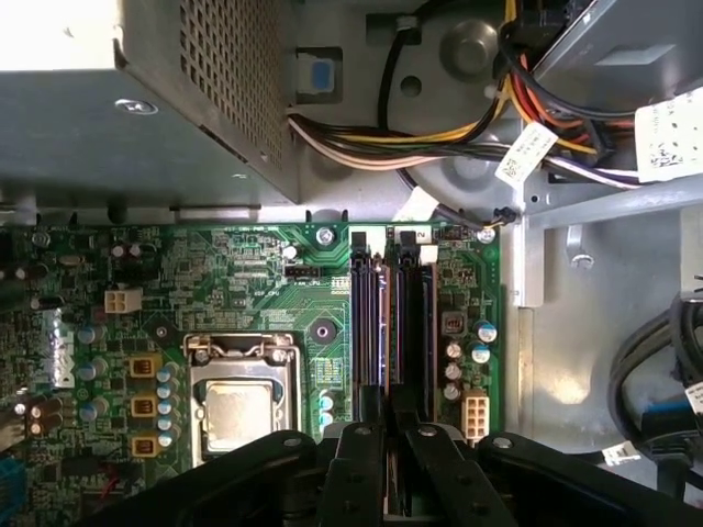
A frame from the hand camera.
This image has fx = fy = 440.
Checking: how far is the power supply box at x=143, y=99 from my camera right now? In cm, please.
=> I'd estimate 6.6 centimetres.
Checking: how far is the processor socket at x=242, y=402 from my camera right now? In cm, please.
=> I'd estimate 19.5 centimetres.
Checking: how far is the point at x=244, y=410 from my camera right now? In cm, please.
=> I'd estimate 19.5 centimetres.
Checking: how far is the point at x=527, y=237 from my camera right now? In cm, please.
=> I'd estimate 19.9 centimetres.
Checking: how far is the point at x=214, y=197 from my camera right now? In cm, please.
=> I'd estimate 17.6 centimetres.
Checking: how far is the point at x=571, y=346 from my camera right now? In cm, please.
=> I'd estimate 21.3 centimetres.
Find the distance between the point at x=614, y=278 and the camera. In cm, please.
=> Maybe 21.1 centimetres.
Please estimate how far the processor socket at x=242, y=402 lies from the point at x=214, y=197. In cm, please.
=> I'd say 9.2 centimetres.
